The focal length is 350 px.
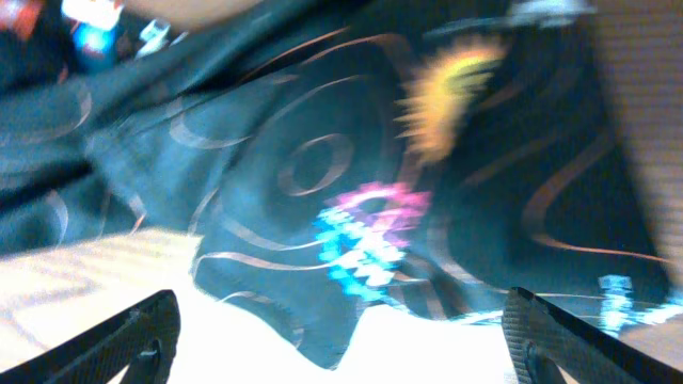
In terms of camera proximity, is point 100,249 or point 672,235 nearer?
point 672,235

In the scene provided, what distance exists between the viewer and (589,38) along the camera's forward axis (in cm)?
11.6

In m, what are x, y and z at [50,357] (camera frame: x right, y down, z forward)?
(-0.050, 0.029, 0.060)

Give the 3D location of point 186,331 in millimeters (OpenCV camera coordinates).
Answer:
(-93, 86, 210)

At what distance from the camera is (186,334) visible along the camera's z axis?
211 millimetres

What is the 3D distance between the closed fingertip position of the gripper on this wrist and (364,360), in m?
0.11

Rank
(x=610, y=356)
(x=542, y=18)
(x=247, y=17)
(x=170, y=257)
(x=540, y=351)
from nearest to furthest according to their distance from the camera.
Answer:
1. (x=610, y=356)
2. (x=540, y=351)
3. (x=542, y=18)
4. (x=247, y=17)
5. (x=170, y=257)

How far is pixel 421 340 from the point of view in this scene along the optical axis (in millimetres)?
172

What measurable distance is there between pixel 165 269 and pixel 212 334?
48 millimetres

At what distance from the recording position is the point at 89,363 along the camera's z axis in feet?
0.20

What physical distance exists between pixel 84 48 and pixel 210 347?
6.86 inches

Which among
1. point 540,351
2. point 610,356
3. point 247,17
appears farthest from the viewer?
point 247,17

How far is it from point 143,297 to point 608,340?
225mm

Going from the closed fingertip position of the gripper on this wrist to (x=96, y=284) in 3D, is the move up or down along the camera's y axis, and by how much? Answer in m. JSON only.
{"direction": "down", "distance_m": 0.024}

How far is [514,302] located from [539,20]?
0.09 metres

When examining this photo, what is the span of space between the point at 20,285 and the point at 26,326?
0.04m

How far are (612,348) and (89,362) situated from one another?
0.311 feet

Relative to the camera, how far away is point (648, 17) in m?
0.11

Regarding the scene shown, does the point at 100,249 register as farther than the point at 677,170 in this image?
Yes

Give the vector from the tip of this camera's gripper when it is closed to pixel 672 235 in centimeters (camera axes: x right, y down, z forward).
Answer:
(12.7, -1.8, 3.6)

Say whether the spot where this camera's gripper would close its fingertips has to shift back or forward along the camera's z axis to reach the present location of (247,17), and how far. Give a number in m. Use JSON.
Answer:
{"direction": "forward", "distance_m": 0.041}

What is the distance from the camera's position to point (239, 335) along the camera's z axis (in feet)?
0.66

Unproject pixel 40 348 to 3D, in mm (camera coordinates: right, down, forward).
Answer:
(-218, 116, 251)

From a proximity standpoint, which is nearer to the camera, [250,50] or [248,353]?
[250,50]

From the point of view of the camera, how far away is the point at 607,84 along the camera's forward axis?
0.12 metres

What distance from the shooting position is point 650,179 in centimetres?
12.6

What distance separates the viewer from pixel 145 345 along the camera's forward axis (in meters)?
0.08
